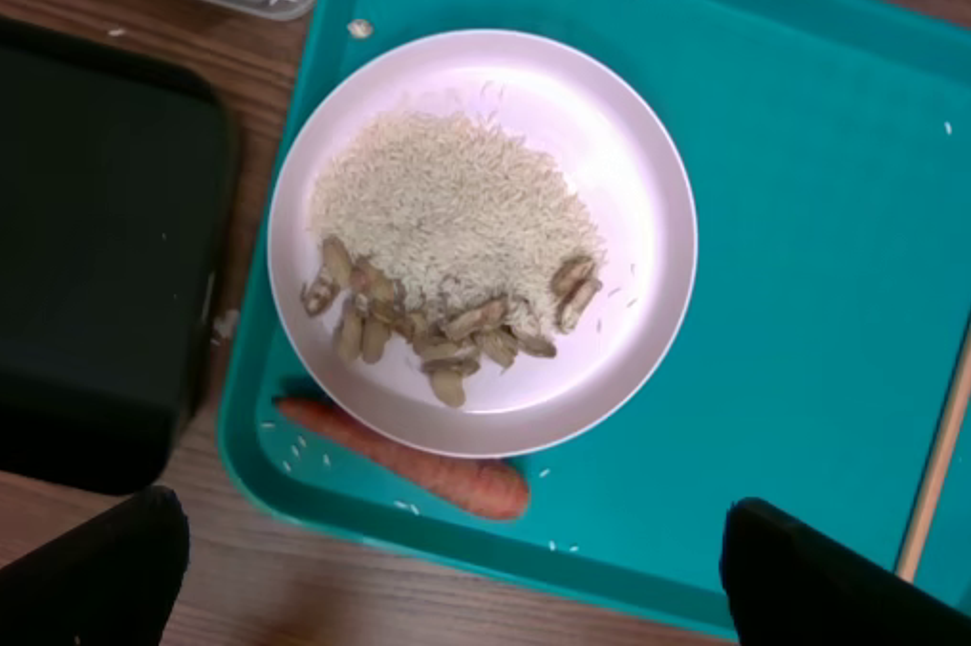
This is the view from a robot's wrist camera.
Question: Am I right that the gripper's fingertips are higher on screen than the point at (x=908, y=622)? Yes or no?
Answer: yes

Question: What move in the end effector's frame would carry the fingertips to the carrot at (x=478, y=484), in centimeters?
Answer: right: 1.1 centimeters / down: 13.2 centimeters / forward: 15.4 centimeters

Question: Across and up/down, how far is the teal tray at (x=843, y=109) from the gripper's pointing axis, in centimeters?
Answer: right: 17.5 centimeters / up: 2.9 centimeters

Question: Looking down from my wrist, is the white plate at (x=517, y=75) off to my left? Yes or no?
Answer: no

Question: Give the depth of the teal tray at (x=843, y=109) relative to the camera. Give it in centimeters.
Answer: 27.8 centimeters

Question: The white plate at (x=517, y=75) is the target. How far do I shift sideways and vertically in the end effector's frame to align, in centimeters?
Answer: right: 2.6 centimeters / up: 4.3 centimeters

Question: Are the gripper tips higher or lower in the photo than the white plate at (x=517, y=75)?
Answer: lower

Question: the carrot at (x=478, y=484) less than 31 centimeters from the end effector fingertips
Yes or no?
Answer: yes

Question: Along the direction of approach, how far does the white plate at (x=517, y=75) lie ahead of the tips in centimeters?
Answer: 21.3 centimeters

